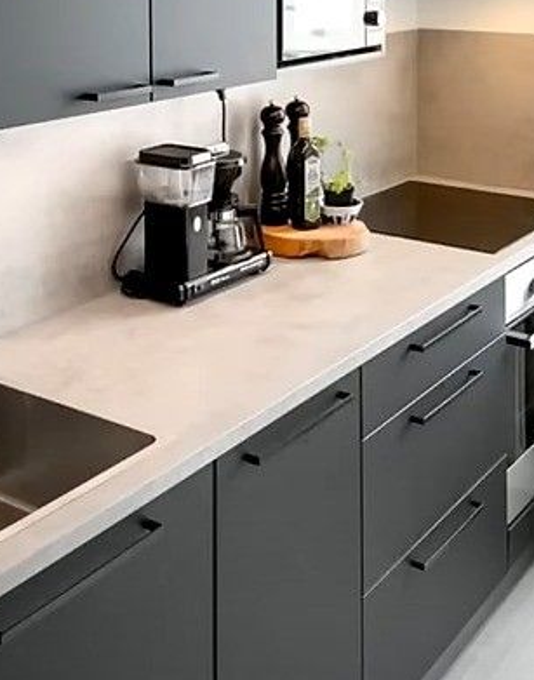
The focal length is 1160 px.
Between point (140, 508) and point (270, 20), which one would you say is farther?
point (270, 20)

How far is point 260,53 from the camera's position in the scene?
6.57ft

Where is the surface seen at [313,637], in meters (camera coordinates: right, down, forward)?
(0.07, 0.46, 1.81)

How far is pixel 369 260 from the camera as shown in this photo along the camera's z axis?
92.8 inches

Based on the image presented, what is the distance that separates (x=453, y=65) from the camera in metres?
2.99

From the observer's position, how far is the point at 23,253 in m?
1.95

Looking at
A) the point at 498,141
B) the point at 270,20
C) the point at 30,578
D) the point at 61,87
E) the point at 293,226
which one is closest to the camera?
the point at 30,578

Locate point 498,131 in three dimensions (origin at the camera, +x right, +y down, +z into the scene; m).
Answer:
(0.59, -0.53, 2.95)

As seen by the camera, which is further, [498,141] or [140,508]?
[498,141]

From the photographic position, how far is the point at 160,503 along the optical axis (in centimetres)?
144

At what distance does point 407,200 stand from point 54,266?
1.16 metres

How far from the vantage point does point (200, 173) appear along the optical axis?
206 centimetres

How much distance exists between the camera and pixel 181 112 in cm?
228

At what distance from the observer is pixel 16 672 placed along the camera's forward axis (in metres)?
1.25

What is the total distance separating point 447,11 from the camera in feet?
9.74

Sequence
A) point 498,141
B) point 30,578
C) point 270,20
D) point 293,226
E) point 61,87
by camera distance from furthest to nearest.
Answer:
point 498,141
point 293,226
point 270,20
point 61,87
point 30,578

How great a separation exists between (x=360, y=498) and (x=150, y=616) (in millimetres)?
562

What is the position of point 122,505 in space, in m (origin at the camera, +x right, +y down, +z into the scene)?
(-0.17, 0.19, 1.36)

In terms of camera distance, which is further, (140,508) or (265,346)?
(265,346)

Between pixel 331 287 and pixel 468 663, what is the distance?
33.1 inches

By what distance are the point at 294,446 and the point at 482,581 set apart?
891 millimetres

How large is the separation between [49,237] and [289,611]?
763mm

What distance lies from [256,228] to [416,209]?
0.60 meters
